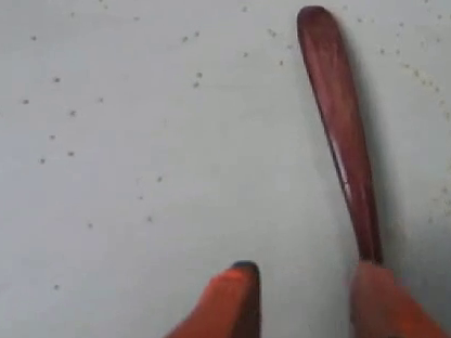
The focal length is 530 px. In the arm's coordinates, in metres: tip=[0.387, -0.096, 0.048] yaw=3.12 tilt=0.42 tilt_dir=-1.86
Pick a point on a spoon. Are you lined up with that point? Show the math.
Spoon: at (339, 117)
Where the gripper would land: (290, 262)
Offset right in the picture ~ 0.015 m
Offset up in the picture ~ 0.047 m
Picture right, in the arm's axes = (cos(yaw), sin(yaw)) = (cos(3.12), sin(3.12)) = (-1.000, 0.022)
Picture up, in the arm's axes = (-sin(yaw), cos(yaw)) = (-0.022, -1.000)
Move = offset right * picture right + offset up * picture up = 0.015 * (-1.000, 0.022) + 0.047 * (-0.022, -1.000) = (-0.016, -0.047) m
Target = tip + move = (0.387, -0.096) + (-0.016, -0.047) = (0.371, -0.143) m
Length of the move = sqrt((-0.016)**2 + (-0.047)**2) = 0.050 m
Lined up (within 0.02 m)? 0.050 >= 0.02, so no
